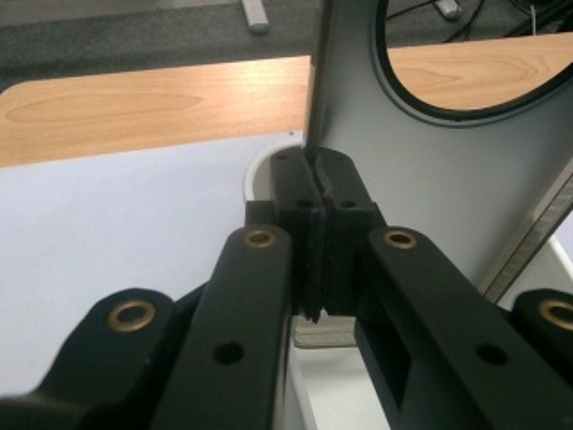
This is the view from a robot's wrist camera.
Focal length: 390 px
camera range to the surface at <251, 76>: 32cm
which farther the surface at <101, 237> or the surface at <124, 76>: The surface at <124, 76>
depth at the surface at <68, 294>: 19cm
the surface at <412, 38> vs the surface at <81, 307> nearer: The surface at <81, 307>
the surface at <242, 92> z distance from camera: 31cm
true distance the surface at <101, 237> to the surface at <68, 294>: 3cm
